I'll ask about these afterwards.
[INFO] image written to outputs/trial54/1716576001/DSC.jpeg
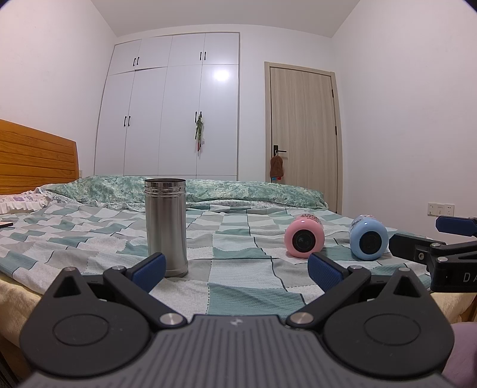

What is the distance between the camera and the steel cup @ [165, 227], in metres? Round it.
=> 0.3 m
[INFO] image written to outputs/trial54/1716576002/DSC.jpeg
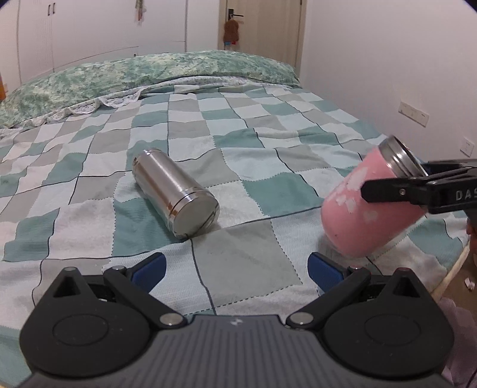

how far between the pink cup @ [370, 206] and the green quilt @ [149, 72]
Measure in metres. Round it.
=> 0.9 m
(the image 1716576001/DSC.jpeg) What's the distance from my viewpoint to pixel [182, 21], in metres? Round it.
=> 2.1 m
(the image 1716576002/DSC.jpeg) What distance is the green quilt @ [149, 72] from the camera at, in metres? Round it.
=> 0.8 m
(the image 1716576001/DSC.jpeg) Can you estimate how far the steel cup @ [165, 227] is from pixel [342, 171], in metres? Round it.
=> 2.5 m
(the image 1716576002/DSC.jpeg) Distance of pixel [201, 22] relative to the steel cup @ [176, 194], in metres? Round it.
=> 2.0 m
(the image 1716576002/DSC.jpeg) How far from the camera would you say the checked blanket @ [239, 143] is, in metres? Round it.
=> 0.4 m
